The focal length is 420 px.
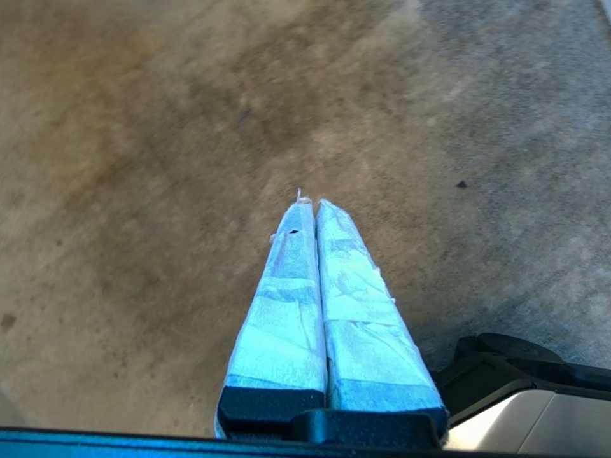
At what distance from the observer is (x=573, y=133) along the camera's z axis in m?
0.597

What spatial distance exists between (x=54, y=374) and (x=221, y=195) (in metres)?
0.358

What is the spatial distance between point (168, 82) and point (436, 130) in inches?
14.45

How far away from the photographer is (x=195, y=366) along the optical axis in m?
0.584

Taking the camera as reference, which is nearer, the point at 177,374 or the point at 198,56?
the point at 198,56

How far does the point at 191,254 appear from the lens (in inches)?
22.29

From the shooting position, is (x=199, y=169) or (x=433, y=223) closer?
(x=199, y=169)

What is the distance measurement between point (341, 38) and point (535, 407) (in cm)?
47.1

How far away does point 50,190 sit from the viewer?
53.9 cm

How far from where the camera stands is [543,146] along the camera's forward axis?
59.6 cm

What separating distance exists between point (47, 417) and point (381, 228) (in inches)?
22.01

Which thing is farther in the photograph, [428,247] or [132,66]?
[428,247]

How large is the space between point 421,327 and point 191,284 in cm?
33.6

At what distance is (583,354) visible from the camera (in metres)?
0.636

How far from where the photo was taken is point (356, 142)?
0.571 metres

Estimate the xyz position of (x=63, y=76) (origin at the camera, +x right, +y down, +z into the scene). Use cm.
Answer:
(-32.1, -20.3, 52.5)

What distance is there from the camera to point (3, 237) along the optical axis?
541mm

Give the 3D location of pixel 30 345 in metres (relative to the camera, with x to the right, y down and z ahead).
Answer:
(-0.395, 0.168, 0.560)

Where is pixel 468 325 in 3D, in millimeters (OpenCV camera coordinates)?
(235, 140, 615)

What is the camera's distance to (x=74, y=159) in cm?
53.8

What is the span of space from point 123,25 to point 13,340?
0.466 meters
